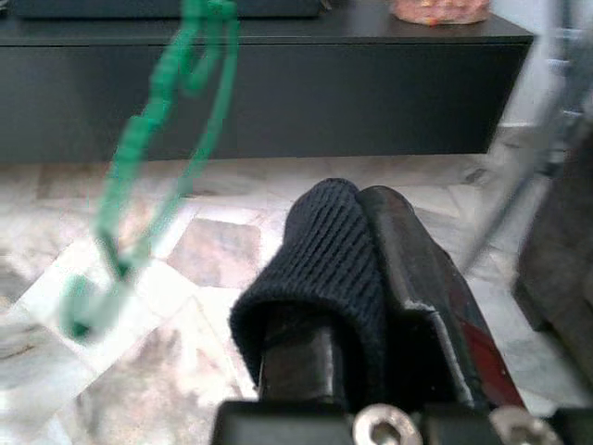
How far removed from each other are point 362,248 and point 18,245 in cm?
132.3

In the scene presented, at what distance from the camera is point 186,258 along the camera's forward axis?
1.062 m

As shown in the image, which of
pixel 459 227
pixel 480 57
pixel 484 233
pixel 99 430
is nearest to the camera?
pixel 484 233

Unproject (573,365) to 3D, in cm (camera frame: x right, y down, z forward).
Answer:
(61.7, 33.8, 85.0)

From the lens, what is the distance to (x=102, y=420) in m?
0.747

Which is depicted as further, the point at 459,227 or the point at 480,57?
the point at 459,227

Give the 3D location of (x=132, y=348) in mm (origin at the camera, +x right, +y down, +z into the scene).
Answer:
(-386, 304, 861)

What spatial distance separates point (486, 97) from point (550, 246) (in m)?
0.420

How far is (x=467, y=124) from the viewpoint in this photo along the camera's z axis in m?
1.041

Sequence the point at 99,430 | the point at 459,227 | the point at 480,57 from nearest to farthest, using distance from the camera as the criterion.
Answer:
the point at 99,430 → the point at 480,57 → the point at 459,227

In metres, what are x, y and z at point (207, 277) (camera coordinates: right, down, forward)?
(-0.249, 0.165, 1.013)

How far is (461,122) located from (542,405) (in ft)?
2.304

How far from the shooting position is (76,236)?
111.8 centimetres

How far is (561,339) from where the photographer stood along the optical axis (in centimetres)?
89.4

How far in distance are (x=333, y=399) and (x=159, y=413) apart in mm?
837

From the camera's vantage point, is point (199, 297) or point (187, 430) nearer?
point (187, 430)

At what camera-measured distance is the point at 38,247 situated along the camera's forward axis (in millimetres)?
1085

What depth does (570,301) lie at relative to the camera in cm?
76.5

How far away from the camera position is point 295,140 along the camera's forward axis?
104.1 cm

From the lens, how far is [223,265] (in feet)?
3.427

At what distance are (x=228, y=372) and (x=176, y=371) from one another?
11.5 cm

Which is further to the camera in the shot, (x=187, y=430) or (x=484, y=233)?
(x=187, y=430)

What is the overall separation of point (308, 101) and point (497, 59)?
474 millimetres
